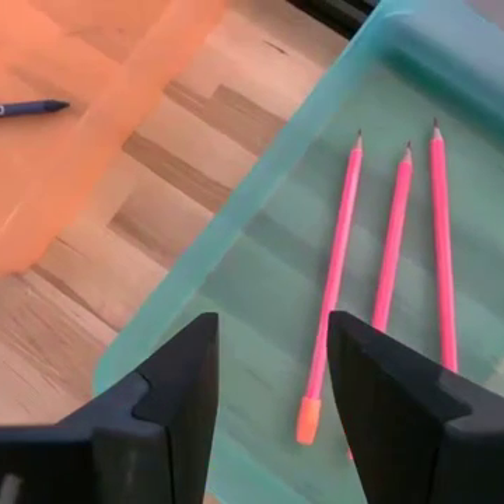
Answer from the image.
Query: If I wanted my jaws lined up with the long pink pencil near column 308, row 413, how far would I slide sideways? Don't use digits.
Result: Thirty millimetres to the right
Query: What's the forward offset of the long pink pencil near column 308, row 413 from the fingertips along the tool axis? Don't use digits.
Result: One hundred eleven millimetres
Query: in gripper-cam coordinates, is the long pink pencil near column 308, row 413 an up move or a down move?
Result: Down
